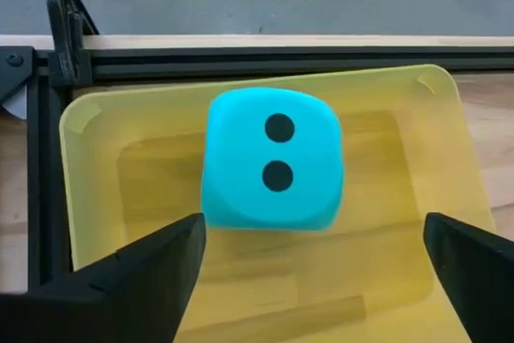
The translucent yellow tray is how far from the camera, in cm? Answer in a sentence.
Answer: From the viewpoint of this photo, the translucent yellow tray is 26.5 centimetres away.
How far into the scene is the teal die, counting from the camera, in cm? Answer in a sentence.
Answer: Seen from the camera, the teal die lies at a depth of 17.2 centimetres.
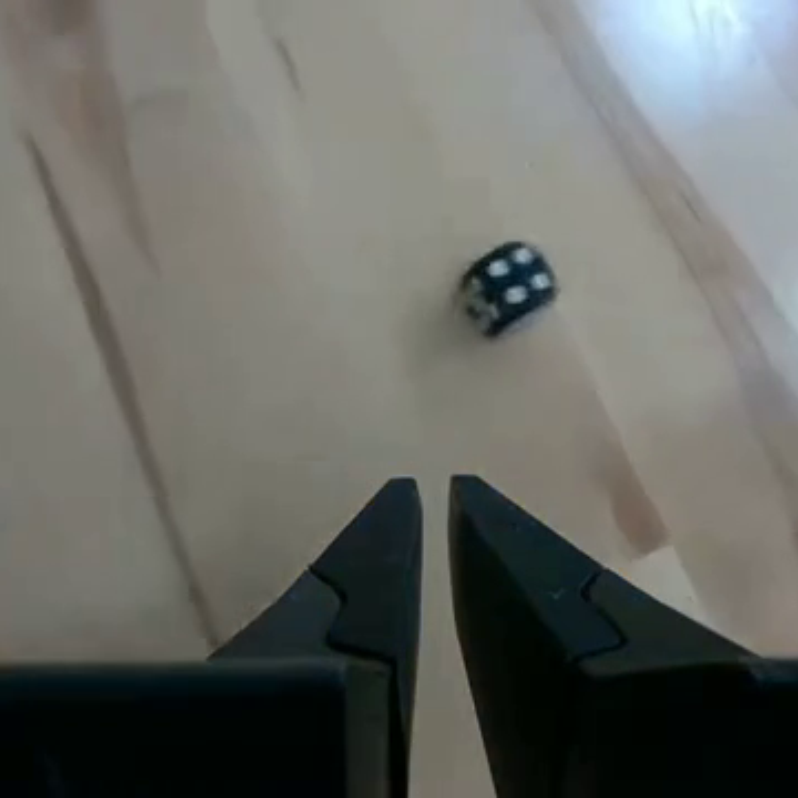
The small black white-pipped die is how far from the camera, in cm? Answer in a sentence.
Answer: From the viewpoint of this photo, the small black white-pipped die is 13.5 centimetres away.
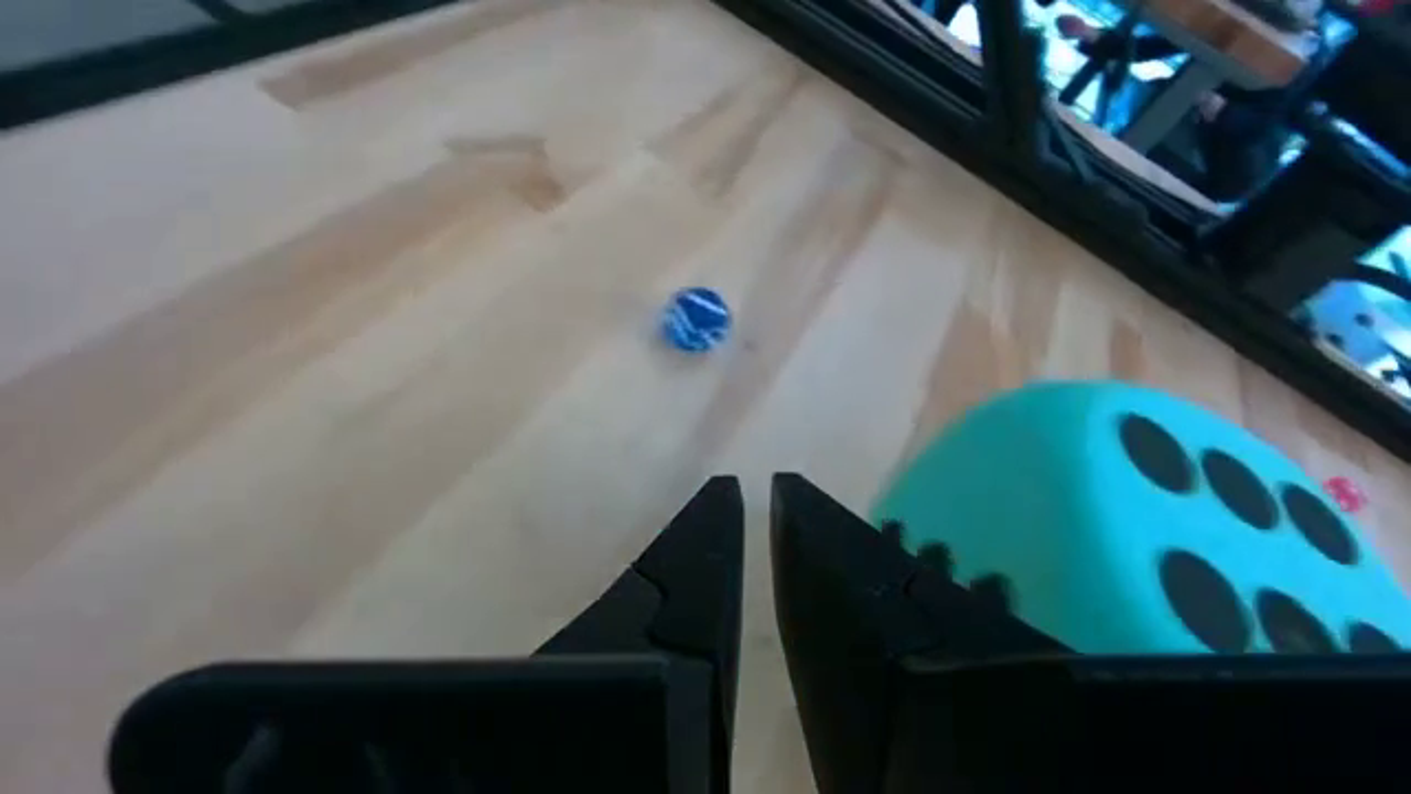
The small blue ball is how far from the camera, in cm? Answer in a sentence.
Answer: From the viewpoint of this photo, the small blue ball is 21.1 centimetres away.
